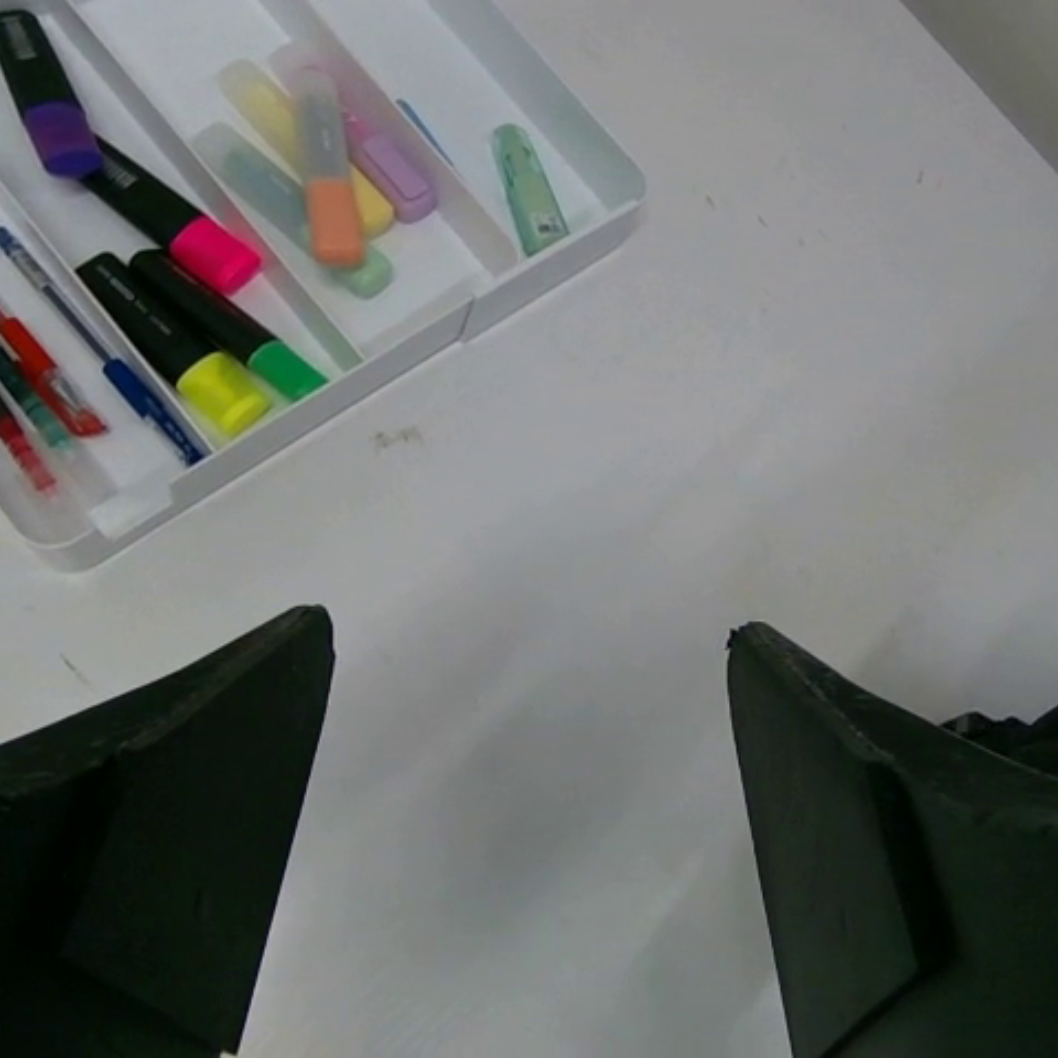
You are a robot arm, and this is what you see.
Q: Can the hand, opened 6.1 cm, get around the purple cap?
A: yes
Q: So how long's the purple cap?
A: The length of the purple cap is about 3.7 cm.
